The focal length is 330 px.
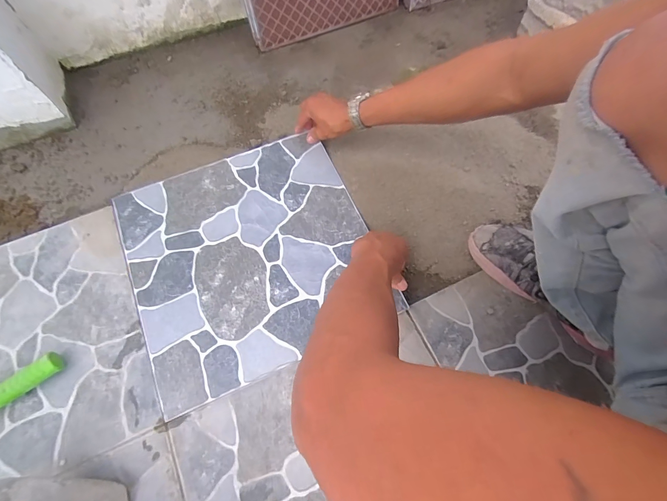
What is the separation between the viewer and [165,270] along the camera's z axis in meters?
0.543

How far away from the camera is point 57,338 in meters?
0.507

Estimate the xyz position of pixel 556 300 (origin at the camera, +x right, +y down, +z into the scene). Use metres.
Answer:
(0.279, 0.063, 0.407)

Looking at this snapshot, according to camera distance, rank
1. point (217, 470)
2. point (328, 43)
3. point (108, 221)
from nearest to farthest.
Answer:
point (217, 470) < point (108, 221) < point (328, 43)

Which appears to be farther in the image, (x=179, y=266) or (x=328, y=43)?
(x=328, y=43)

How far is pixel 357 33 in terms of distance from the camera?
0.815 m

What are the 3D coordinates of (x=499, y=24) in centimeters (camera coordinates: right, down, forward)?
(43.6, -59.1, 85.3)

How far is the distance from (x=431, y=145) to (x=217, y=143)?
43.4 centimetres

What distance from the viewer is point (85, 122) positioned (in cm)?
69.5

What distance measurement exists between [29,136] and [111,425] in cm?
60.2

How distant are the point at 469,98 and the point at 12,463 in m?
0.785

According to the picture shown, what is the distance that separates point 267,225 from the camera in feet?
1.885

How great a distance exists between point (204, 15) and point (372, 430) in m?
0.925

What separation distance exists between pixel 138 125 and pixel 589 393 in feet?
3.167

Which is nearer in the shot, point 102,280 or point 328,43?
point 102,280

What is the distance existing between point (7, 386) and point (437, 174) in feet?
2.403

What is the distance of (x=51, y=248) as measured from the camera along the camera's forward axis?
1.843 ft

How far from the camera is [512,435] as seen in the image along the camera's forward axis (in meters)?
0.104

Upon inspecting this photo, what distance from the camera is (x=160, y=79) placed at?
746 mm

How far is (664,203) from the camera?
205mm

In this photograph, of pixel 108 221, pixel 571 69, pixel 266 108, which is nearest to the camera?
pixel 571 69

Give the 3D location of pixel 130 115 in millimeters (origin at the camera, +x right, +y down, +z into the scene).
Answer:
(-441, -293, 707)

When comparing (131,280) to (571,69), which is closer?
(571,69)
